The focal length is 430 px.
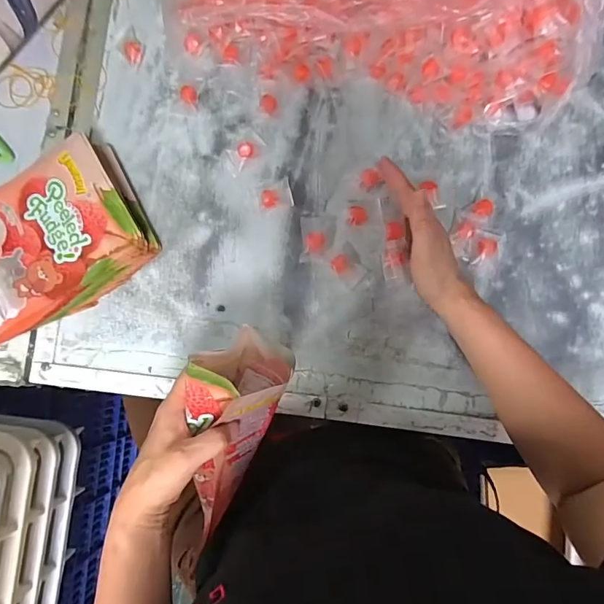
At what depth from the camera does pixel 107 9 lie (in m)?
0.579

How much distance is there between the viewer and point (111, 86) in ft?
1.853

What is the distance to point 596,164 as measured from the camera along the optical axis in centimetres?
53.1

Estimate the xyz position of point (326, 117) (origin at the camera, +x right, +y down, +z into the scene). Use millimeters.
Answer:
(30, -228, 552)

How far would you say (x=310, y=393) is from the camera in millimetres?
503

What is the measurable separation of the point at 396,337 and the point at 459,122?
266mm

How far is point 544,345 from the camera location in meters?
0.504

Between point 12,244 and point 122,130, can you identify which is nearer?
point 12,244

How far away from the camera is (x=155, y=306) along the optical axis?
0.525 metres

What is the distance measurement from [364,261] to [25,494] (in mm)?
529

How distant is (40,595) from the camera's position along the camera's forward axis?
0.607 meters

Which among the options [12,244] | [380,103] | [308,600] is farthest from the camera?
[380,103]

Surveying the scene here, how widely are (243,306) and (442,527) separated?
32.7cm

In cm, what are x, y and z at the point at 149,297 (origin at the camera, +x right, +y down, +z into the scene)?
(-18.7, -0.4, 52.6)

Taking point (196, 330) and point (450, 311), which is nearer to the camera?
point (450, 311)

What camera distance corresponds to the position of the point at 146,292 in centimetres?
52.7

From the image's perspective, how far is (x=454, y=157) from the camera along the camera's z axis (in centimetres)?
53.8

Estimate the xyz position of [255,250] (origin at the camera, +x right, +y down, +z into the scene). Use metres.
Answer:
(-0.057, -0.062, 0.532)

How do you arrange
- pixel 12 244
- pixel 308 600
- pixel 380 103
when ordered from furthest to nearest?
pixel 380 103, pixel 12 244, pixel 308 600

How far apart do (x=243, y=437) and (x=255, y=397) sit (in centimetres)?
5.9

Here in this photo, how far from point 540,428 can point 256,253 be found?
0.355m

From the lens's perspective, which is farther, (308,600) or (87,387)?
(87,387)

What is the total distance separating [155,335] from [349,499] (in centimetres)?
29.6
